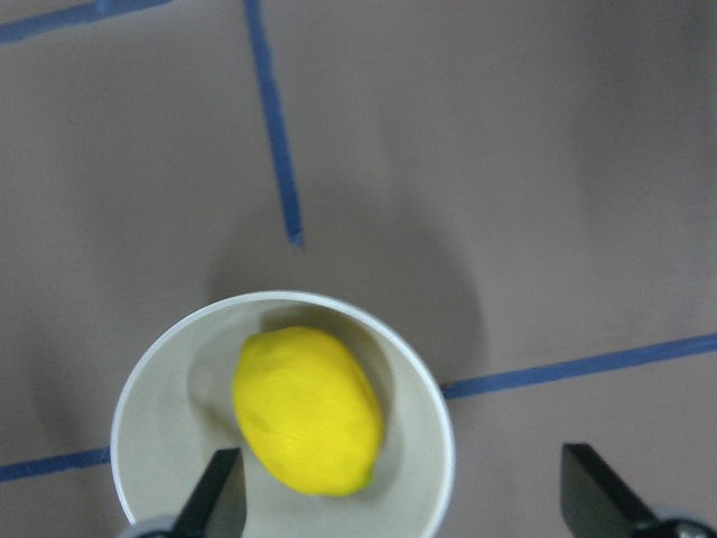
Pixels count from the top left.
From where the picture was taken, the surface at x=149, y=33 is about 29.4 centimeters away.
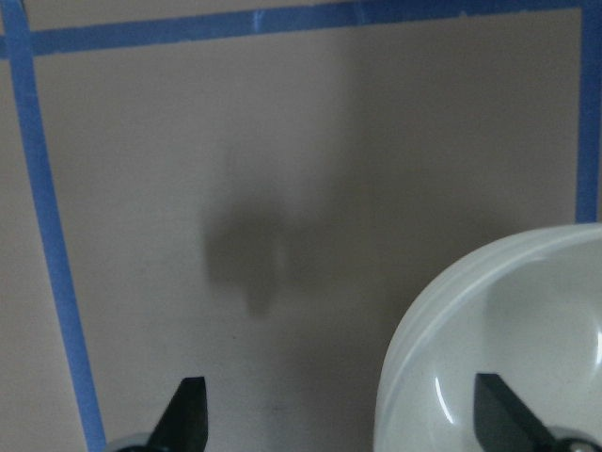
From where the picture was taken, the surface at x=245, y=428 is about 21.4 centimeters away.
